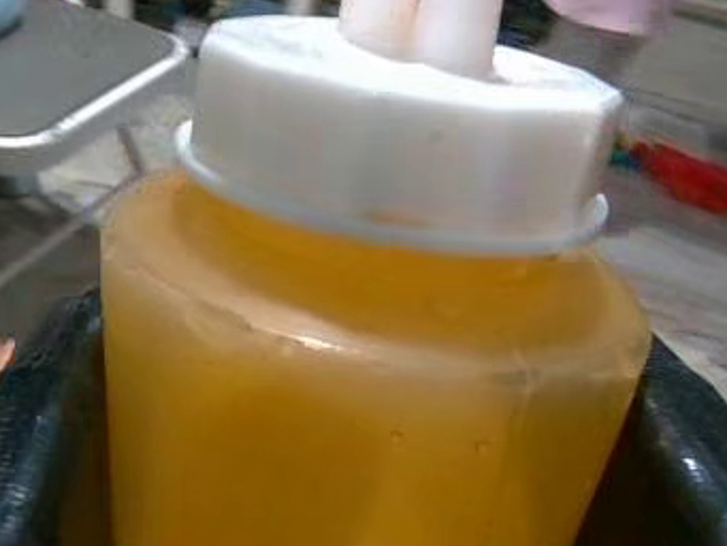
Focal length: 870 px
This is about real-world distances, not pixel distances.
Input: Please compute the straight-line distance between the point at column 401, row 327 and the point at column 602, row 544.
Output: Straight line: 3.2 cm.
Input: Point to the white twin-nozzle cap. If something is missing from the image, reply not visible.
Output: column 393, row 126
